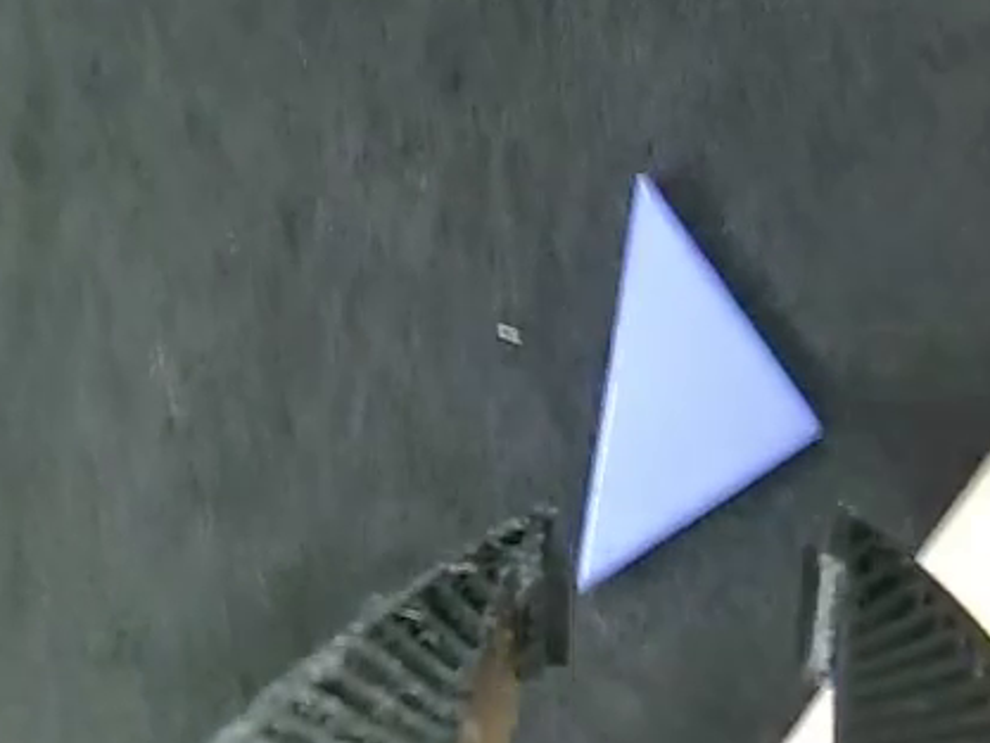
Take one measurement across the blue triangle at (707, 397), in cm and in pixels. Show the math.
Real span ≈ 3.6 cm
Endpoints: (606, 382), (813, 413)
Apparent span = √((813 − 606)² + (413 − 382)²) = 209 px
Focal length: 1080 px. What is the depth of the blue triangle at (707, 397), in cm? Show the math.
Distance = focal length × real span ÷ apparent span = 1080 × 3.6 ÷ 209 = 18.6 cm
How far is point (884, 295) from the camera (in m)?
0.181
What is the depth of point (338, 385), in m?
0.202
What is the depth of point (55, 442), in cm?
21.5
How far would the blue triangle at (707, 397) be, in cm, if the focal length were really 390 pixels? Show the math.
Distance = focal length × real span ÷ apparent span = 390 × 3.6 ÷ 209 = 6.7 cm
